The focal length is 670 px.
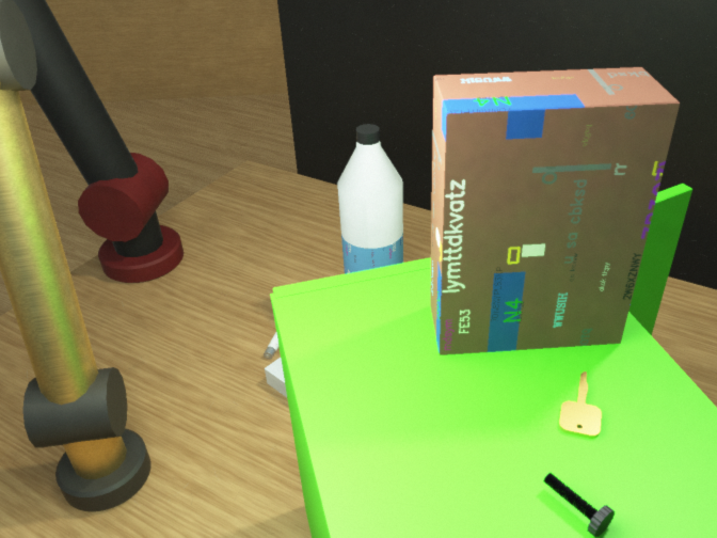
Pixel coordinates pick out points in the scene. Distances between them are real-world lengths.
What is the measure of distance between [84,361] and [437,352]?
40.2cm

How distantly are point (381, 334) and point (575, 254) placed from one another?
166 mm

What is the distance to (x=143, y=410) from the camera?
0.91 m

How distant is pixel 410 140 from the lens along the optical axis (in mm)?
1446

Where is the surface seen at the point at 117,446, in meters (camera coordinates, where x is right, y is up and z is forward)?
(-0.274, -0.203, 0.789)

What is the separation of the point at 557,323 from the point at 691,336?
58.5cm

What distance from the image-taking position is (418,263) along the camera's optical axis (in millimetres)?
612

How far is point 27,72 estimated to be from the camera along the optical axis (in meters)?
0.61

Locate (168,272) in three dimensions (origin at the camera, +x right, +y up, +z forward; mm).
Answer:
(-320, -6, 1158)

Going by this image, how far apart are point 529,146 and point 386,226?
1.641 ft

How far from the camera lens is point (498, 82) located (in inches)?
16.95

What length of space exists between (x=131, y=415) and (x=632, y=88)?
29.45 inches

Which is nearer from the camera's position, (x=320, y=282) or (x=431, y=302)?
(x=431, y=302)

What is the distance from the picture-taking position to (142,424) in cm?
89.5

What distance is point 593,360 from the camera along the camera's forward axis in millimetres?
501

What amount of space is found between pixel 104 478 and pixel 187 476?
0.09m

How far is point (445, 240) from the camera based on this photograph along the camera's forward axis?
450mm

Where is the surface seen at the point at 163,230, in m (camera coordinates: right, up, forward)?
(-0.342, 0.069, 1.209)

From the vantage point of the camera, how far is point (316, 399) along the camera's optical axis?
485mm
